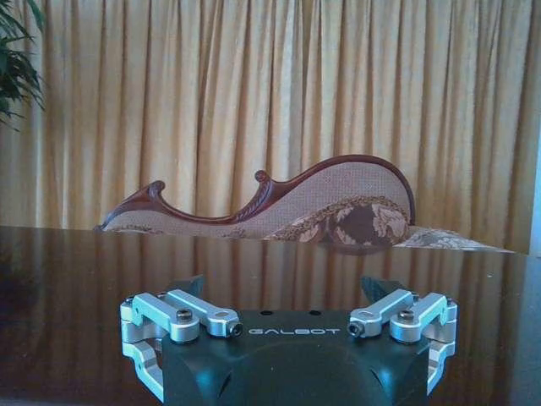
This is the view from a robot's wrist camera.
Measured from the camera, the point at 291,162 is 2253 mm away.
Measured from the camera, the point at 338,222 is 1483 mm away.
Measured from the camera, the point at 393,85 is 2260 mm away.
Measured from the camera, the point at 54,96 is 2301 mm away.
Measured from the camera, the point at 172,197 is 2333 mm away.
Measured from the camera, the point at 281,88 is 2240 mm away.
